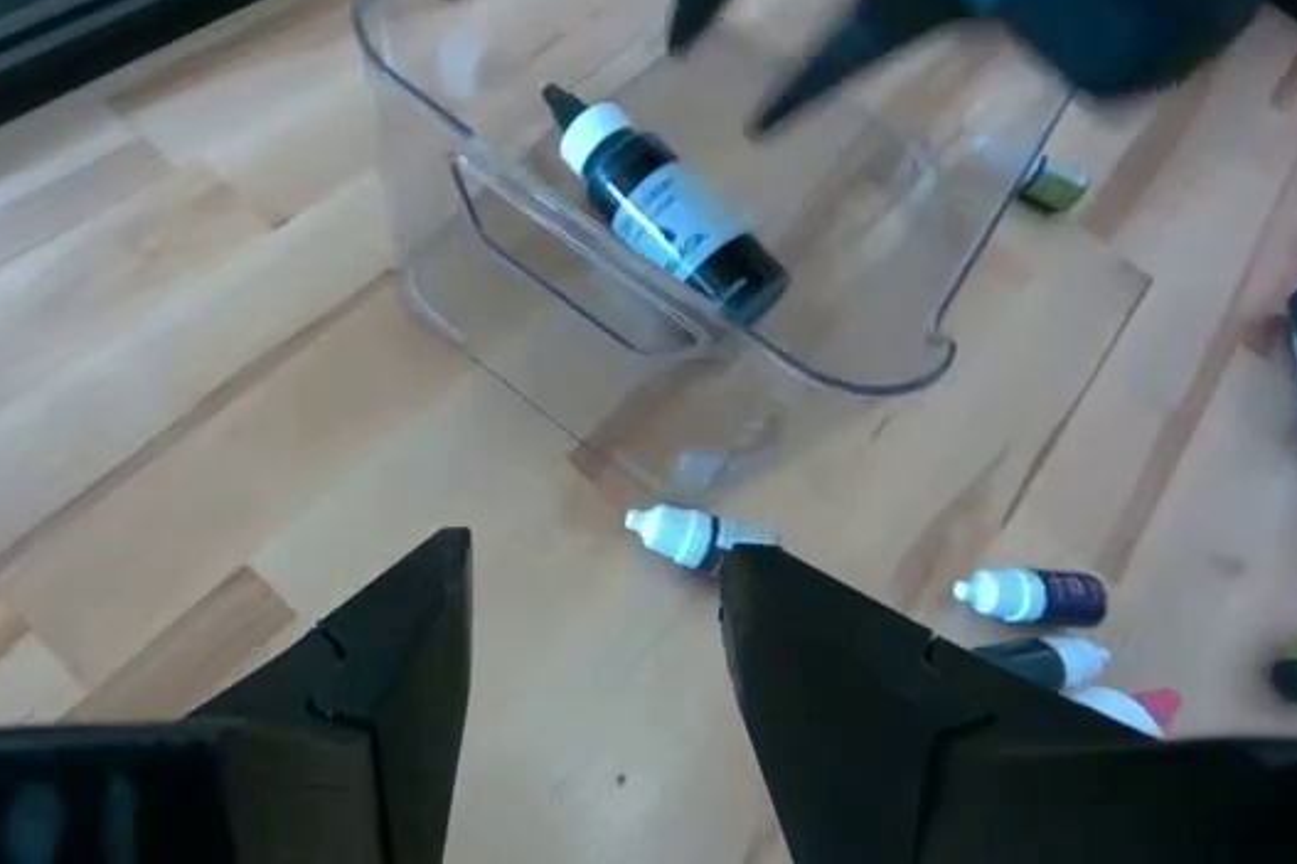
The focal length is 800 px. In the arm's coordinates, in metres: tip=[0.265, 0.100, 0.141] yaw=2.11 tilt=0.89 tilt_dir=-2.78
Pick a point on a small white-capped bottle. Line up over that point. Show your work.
Small white-capped bottle: pixel (687, 535)
Spot straight below the gripper: (469, 733)
Error right in the image ≈ 0.064 m
Error up in the image ≈ 0.058 m
Image right, in the arm's axes = (cos(yaw), sin(yaw)) = (cos(2.11), sin(2.11)) = (-0.513, 0.858)
Image up, in the arm's axes = (-sin(yaw), cos(yaw)) = (-0.858, -0.513)
Move = error right × image right + error up × image up = 0.064 × (-0.513, 0.858) + 0.058 × (-0.858, -0.513) = (-0.083, 0.025) m
Goal = tip + move = (0.265, 0.100) + (-0.083, 0.025) = (0.182, 0.125) m
Distance to move = √((-0.083)² + 0.025²) = 0.087 m
Lined up before moving (within 0.02 m)? 0.087 ≥ 0.02, so no
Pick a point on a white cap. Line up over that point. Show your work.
White cap: pixel (601, 121)
Spot straight below the gripper: (469, 733)
Error right in the image ≈ 0.034 m
Error up in the image ≈ 0.209 m
Image right, in the arm's axes = (cos(yaw), sin(yaw)) = (cos(2.11), sin(2.11)) = (-0.513, 0.858)
Image up, in the arm's axes = (-sin(yaw), cos(yaw)) = (-0.858, -0.513)
Move = error right × image right + error up × image up = 0.034 × (-0.513, 0.858) + 0.209 × (-0.858, -0.513) = (-0.197, -0.078) m
Goal = tip + move = (0.265, 0.100) + (-0.197, -0.078) = (0.068, 0.022) m
Distance to move = √((-0.197)² + (-0.078)²) = 0.212 m
Lined up before moving (within 0.02 m)? 0.212 ≥ 0.02, so no
